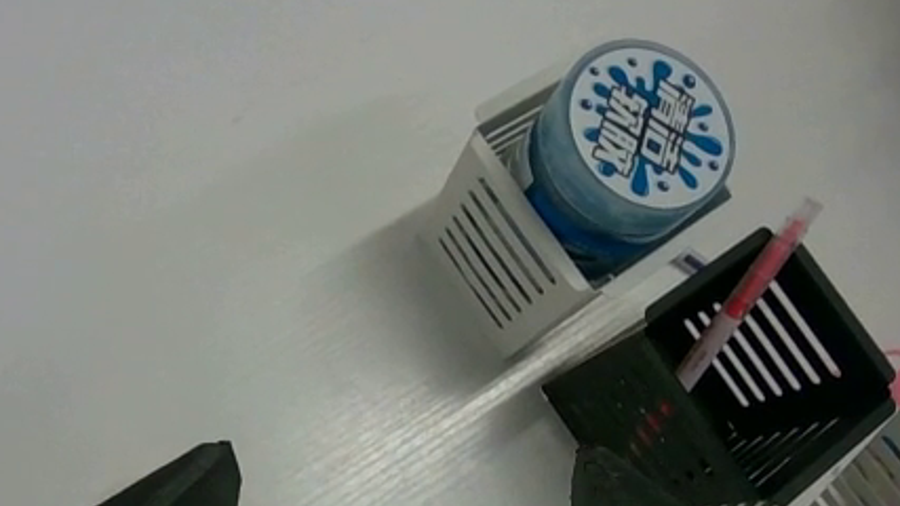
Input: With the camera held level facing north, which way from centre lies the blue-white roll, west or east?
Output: east
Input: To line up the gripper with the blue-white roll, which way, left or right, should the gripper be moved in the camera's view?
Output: right
